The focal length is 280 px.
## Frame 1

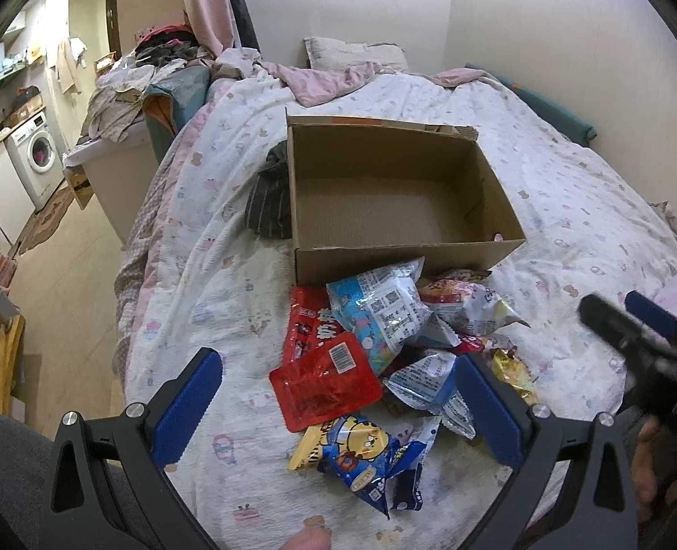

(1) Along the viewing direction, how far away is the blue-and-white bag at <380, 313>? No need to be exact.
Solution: about 22 centimetres
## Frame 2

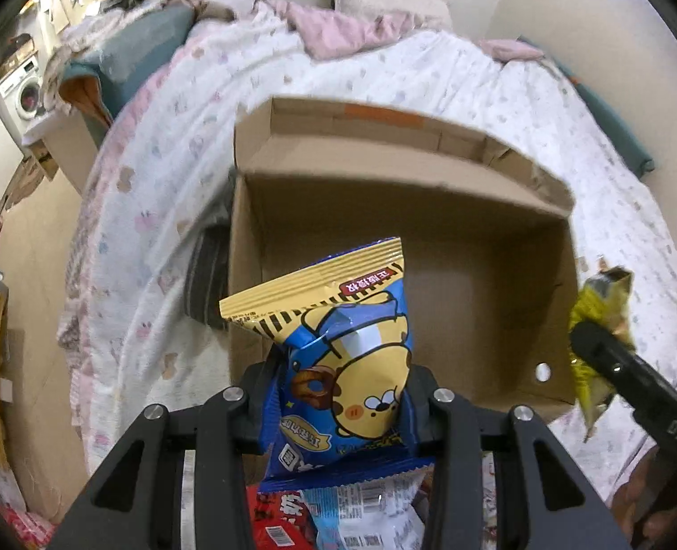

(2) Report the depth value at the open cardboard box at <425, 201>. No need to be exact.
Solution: about 18 centimetres
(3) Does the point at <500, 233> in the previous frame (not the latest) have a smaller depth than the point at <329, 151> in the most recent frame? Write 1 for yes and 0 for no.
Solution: 0
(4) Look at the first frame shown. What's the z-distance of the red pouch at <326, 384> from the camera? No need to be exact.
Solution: about 22 centimetres
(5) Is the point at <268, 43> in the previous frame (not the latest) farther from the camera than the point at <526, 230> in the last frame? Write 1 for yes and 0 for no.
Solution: 1
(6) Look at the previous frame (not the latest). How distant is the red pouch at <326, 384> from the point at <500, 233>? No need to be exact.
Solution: about 30 centimetres
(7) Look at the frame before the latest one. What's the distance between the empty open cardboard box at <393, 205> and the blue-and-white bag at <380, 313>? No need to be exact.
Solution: about 23 centimetres
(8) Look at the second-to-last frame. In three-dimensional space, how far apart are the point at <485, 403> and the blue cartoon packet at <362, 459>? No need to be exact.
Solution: about 14 centimetres
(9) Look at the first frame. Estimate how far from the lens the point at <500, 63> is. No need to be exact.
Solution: about 98 centimetres
